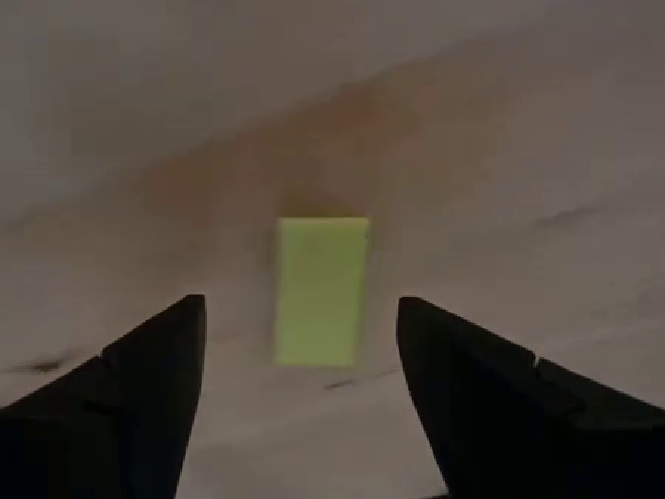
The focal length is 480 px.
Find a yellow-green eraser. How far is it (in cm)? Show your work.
Position in the image: (322, 288)
Edge pixels: (277, 286), (364, 290)
Span in the image = sqrt((364 - 277)^2 + (290 - 286)^2) = 87 px
Actual span: about 2.2 cm
Depth = focal length * actual span / span in the image = 480 * 2.2 / 87 = 12.1 cm
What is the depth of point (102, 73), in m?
0.102
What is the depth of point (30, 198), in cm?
11.7
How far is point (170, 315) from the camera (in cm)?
9.1
